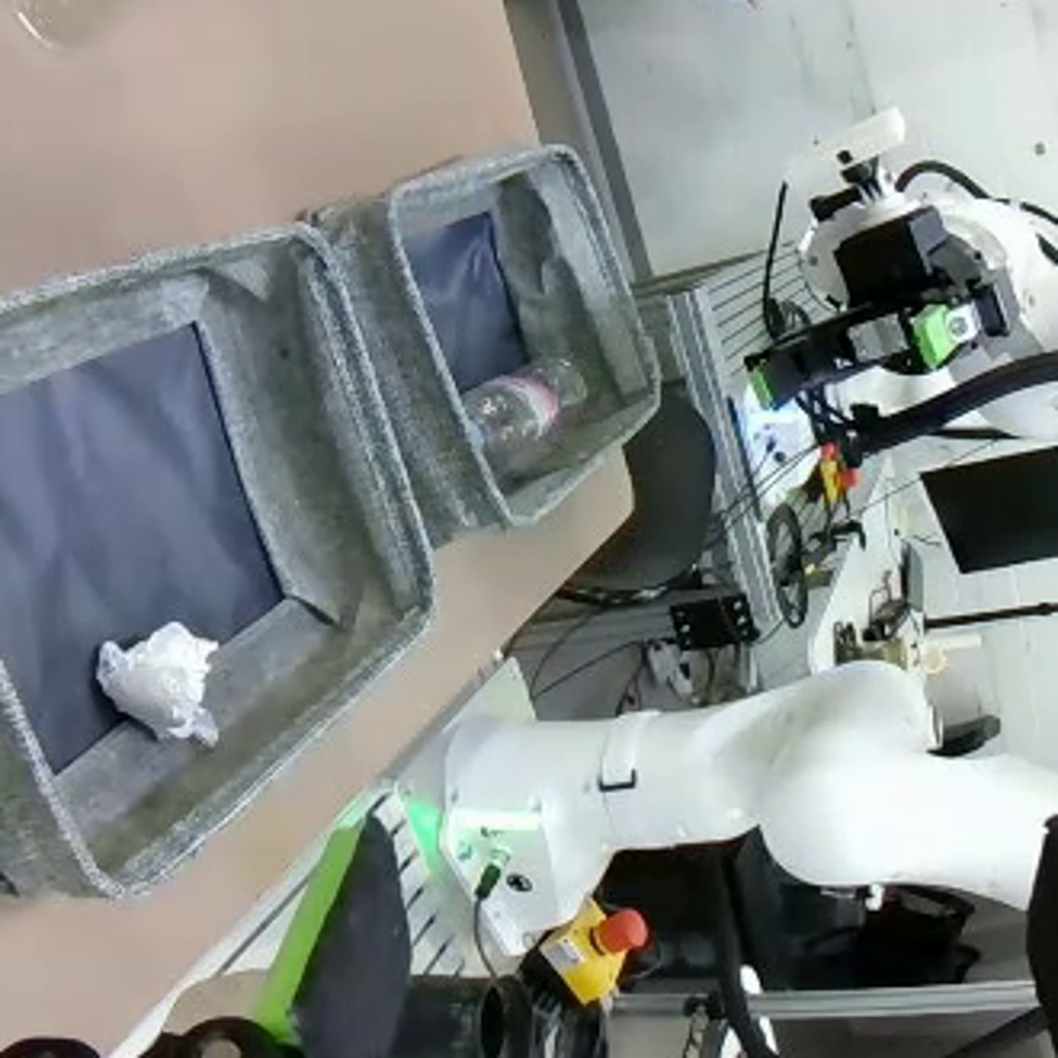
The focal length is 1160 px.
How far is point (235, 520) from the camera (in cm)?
57.6
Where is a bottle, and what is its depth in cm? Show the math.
Pixel: (517, 411)
Endpoints: (512, 373), (546, 442)
Apparent size = √((546 − 512)² + (442 − 373)²) = 77 px
Physical size ≈ 5.3 cm
Depth = focal length × physical size ÷ apparent size = 1160 × 5.3 ÷ 77 = 79.8 cm
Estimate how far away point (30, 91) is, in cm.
46.8
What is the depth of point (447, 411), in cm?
66.7
